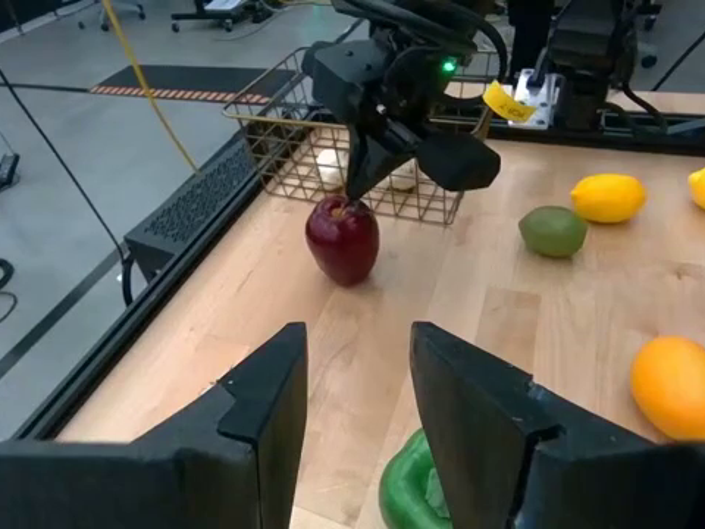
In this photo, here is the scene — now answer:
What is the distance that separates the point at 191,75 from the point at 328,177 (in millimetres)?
3111

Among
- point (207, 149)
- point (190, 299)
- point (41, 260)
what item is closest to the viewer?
point (190, 299)

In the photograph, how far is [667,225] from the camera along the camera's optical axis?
50.9 cm

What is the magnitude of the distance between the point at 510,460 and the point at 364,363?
13.75 inches

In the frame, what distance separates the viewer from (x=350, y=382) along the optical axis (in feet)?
1.297

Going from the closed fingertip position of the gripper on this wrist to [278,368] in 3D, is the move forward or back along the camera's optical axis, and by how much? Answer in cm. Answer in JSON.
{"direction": "back", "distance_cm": 3.0}

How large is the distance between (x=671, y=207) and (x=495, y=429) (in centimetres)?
56.7

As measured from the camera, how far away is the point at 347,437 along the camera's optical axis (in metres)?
0.360

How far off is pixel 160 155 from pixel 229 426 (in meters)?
2.697

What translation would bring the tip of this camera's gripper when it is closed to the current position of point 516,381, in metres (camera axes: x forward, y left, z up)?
(-0.033, -0.024, 0.002)

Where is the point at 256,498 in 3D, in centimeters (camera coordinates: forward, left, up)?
(5.9, 1.2, -3.0)

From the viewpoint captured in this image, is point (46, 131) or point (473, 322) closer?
point (473, 322)

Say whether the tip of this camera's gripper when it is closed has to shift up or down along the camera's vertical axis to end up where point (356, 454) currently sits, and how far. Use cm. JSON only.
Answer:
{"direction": "down", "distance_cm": 12.0}

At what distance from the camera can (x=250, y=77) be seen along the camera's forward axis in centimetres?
313.1

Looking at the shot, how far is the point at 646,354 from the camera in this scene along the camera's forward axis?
1.179 ft

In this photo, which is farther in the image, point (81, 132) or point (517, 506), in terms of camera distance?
point (81, 132)

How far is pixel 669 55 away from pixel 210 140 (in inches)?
102.60

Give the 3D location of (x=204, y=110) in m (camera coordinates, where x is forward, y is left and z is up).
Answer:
(2.816, 0.894, 0.926)

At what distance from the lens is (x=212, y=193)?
113.8cm

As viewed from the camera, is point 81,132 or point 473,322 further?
point 81,132

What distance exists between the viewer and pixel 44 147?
268.3 centimetres

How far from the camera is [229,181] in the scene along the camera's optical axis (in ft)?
3.875

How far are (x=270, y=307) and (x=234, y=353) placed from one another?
6.1 cm

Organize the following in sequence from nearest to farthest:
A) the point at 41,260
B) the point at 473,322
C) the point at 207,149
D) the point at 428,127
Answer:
the point at 428,127
the point at 473,322
the point at 41,260
the point at 207,149

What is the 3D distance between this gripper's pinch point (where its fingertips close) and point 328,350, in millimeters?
318

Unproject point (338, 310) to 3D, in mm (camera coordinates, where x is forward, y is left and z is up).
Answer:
(455, 14, -44)

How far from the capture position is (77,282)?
70.48 inches
